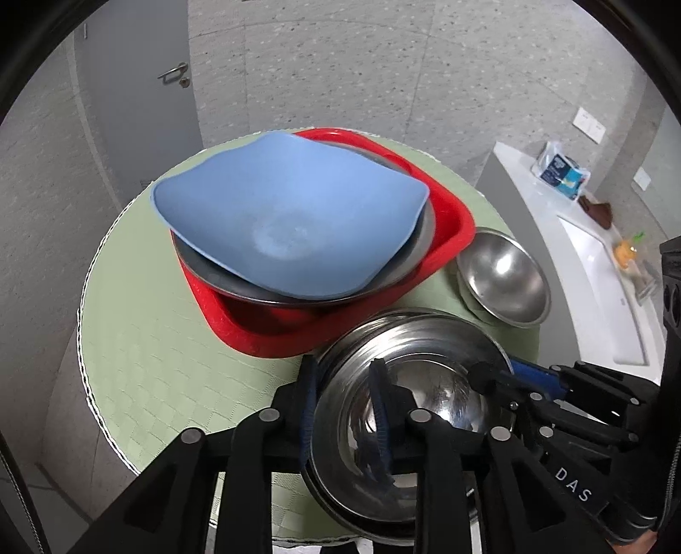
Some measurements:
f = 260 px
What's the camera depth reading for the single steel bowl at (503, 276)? 33.0 cm
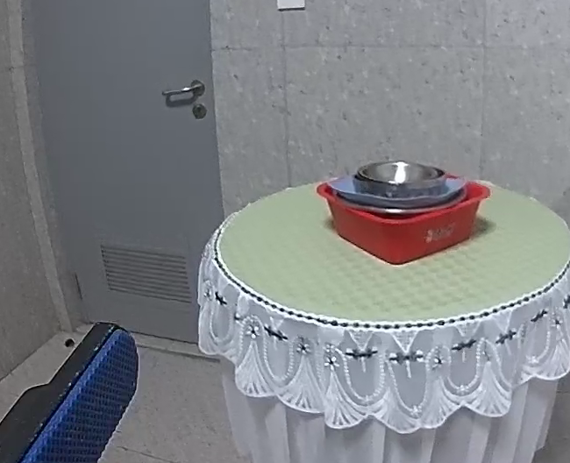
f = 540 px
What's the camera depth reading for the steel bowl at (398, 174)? 91.9 cm
